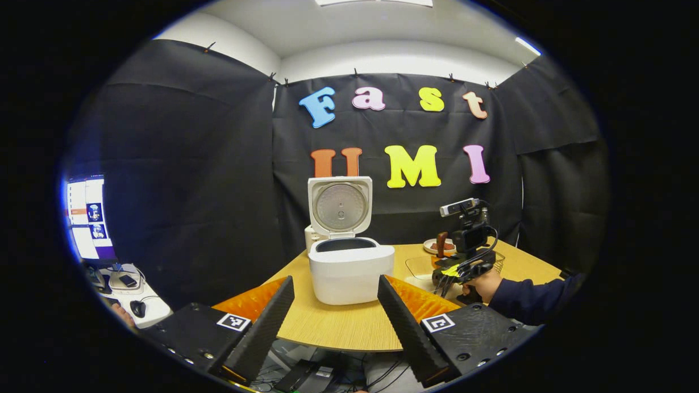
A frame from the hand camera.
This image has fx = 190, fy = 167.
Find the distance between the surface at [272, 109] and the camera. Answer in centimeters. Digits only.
103.2
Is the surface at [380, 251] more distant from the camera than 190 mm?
yep
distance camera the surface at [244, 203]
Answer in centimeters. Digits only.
84.1
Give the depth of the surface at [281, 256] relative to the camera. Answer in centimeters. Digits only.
105.3
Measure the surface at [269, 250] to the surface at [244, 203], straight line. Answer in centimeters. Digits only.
35.4
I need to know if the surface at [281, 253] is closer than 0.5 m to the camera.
nope
